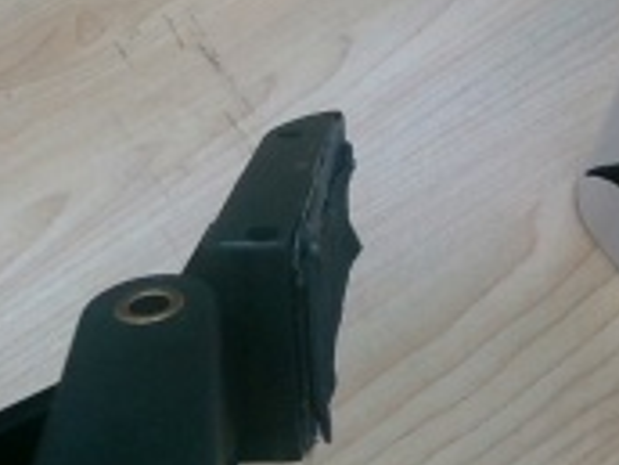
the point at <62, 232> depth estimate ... 28 centimetres
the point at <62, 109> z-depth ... 29 centimetres
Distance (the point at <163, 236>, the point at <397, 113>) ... 9 centimetres
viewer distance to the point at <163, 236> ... 27 centimetres
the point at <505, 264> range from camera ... 26 centimetres
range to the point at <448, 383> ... 25 centimetres
